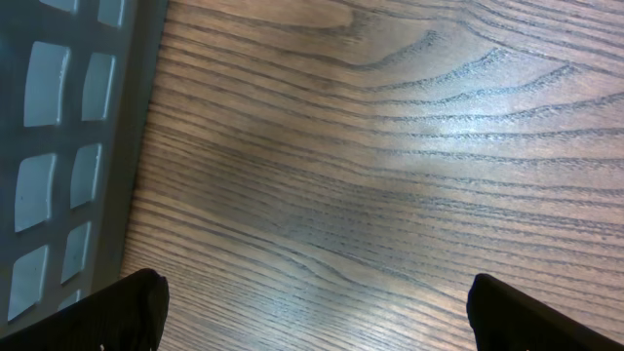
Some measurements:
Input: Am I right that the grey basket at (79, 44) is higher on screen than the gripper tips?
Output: yes
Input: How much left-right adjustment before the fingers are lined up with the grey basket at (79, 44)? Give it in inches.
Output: 3 in left
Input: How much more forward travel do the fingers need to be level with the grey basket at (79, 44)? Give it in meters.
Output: 0.04 m
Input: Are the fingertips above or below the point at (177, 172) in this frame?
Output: below
